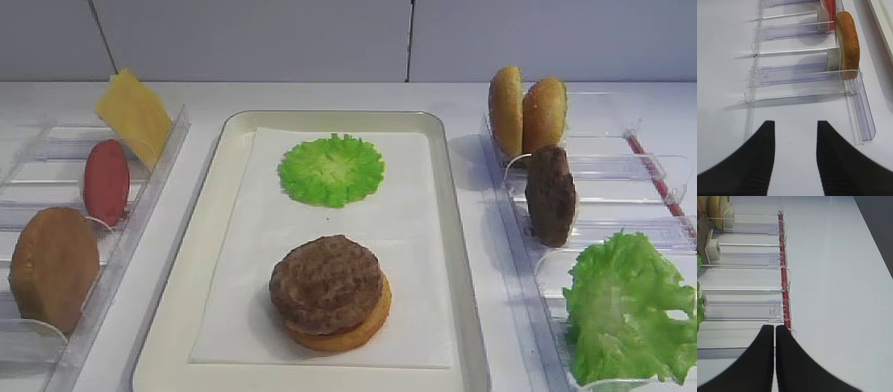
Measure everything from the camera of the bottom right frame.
Q1. Compute the distance along the gripper's forward axis from the finger tips to the red strip near (x=784, y=285). No need to be exact.
A1. Approximately 248 mm.

Q2. How far sideways must you move the gripper to be aligned with the red strip near (x=784, y=285)? No need to be exact.
A2. Right: 17 mm.

